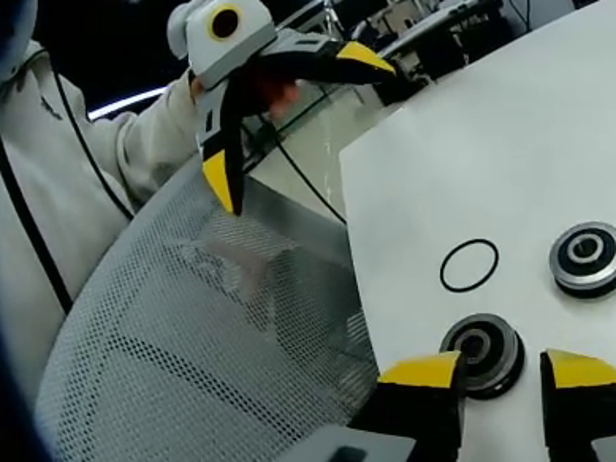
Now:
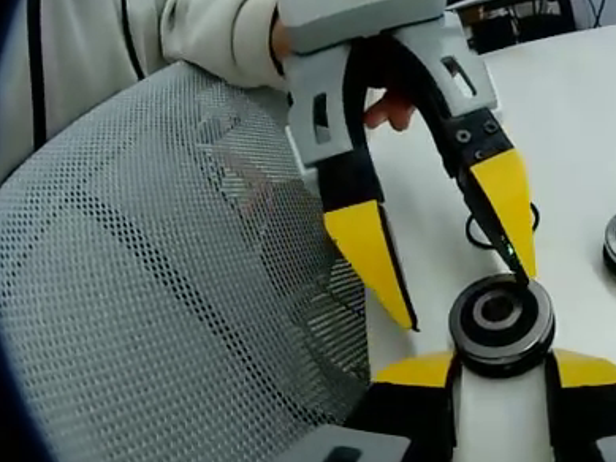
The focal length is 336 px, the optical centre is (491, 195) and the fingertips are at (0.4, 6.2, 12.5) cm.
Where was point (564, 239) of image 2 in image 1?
[520, 271]
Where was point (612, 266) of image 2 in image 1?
[562, 288]
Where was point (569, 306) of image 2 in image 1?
[534, 329]
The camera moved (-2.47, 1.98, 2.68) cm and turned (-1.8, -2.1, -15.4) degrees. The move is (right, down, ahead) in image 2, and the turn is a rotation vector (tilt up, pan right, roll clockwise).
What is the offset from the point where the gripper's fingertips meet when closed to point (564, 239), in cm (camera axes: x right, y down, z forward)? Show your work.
Same point in image 1: (520, 271)
Lens distortion: small
Without the rotation = (520, 271) rotated by (1.8, 2.1, 15.4) degrees = (512, 267)
Parallax in x = 512 - 564 = -52 px
Pixels from centre = 512 - 491 = 21 px
Depth = (focal length * move right - pixels from centre * move ahead) / parallax = (336 * (-2.47) - 21 * 2.68) / (-52) = (-829.92 - 56.28) / (-52) = -886.2 / (-52) = 17.0 cm
Right of the camera = (x - centre x) * depth / focal length = (564 - 491) * 17.0 / 336 = 3.7 cm
Down from the camera = (y - centre y) * depth / focal length = (239 - 195) * 17.0 / 336 = 2.2 cm
Offset = (right, down, depth) - fingertips = (3.7, 2.2, 17.0) - (0.4, 6.2, 12.5) = (3.3, -4.0, 4.5) cm
Between the fingers? no
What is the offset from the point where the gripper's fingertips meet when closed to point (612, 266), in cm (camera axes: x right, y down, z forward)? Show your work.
Same point in image 1: (562, 288)
Lens distortion: too large to triangulate
Depth ~ 14.0 cm
Right of the camera ~ 5.4 cm
Down from the camera ~ 3.1 cm
Offset = (right, down, depth) - fingertips = (5.4, 3.1, 14.0) - (0.4, 6.2, 12.5) = (5.0, -3.1, 1.5) cm
Between the fingers? no
